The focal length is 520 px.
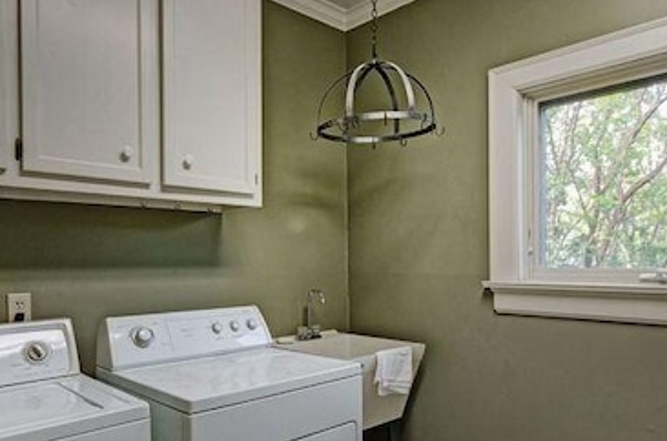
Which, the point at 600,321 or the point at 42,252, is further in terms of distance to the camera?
the point at 600,321

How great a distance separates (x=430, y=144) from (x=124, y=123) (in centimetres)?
153

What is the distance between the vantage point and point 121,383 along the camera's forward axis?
5.41 feet

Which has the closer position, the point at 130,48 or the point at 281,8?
the point at 130,48

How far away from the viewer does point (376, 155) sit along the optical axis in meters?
2.96

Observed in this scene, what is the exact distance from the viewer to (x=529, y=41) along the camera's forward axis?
2.40 meters

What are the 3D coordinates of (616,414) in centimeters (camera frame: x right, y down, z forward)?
(108, 76, 209)

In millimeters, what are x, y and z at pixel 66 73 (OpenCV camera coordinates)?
(-858, -466, 1627)

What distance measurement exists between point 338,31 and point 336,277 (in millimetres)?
1415

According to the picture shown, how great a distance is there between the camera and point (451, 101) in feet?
8.71

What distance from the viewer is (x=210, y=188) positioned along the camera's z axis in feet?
6.58

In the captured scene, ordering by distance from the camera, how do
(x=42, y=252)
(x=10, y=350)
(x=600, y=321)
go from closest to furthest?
(x=10, y=350) < (x=42, y=252) < (x=600, y=321)

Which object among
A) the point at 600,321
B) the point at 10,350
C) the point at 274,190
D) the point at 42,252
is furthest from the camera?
the point at 274,190

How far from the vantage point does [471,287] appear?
252 centimetres

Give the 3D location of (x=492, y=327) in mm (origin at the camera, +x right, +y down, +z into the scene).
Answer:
(711, 493, 2440)

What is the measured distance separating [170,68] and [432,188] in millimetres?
1403

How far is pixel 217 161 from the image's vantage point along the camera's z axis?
6.68 feet

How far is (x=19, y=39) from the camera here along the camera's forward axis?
1528mm

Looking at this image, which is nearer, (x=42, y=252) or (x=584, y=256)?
(x=42, y=252)

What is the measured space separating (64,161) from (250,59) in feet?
2.96

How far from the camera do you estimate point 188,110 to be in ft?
6.39

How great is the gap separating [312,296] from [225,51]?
1359mm

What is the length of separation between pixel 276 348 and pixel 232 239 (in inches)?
22.5
